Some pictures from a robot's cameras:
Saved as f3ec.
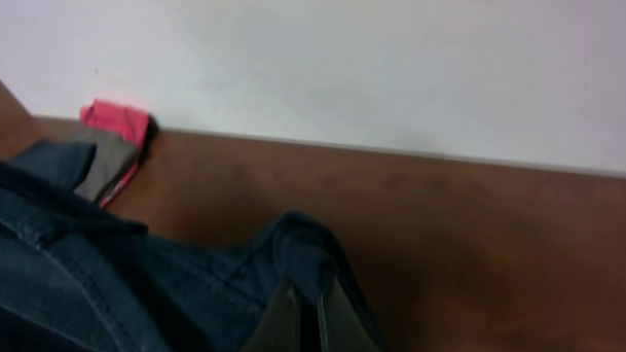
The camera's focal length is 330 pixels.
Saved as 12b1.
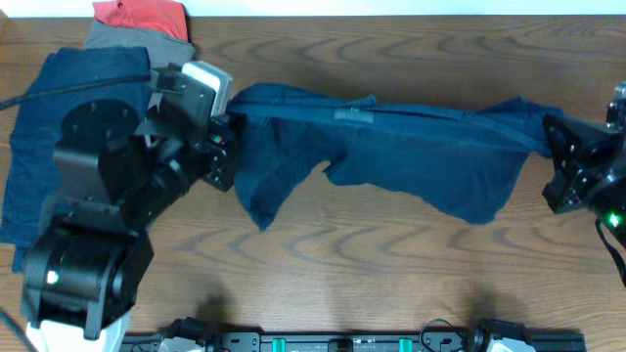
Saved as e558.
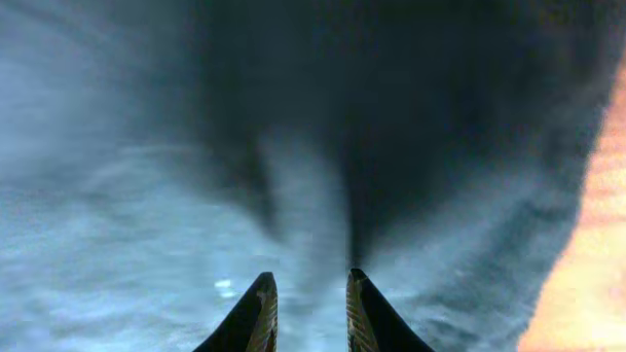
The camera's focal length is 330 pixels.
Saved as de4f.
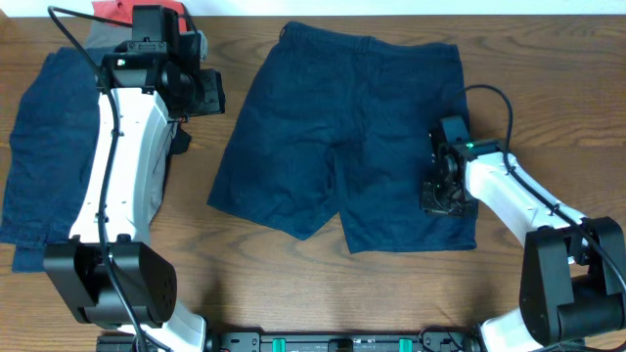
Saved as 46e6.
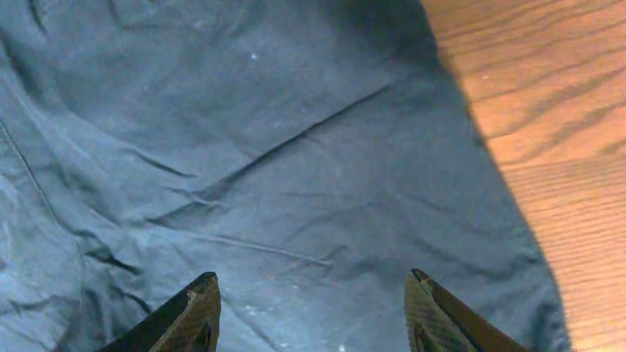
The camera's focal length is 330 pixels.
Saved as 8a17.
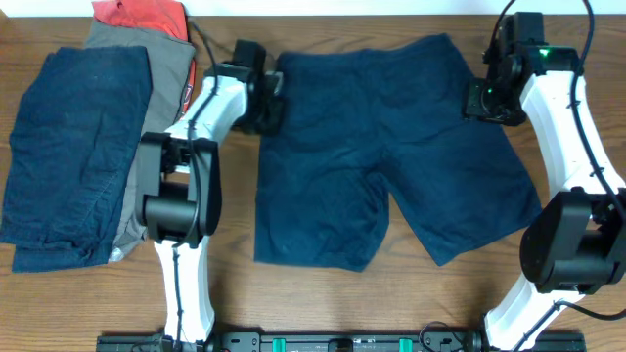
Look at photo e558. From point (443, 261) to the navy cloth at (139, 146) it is 0.108 m.
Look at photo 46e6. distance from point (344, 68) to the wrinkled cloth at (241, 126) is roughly 0.077 m
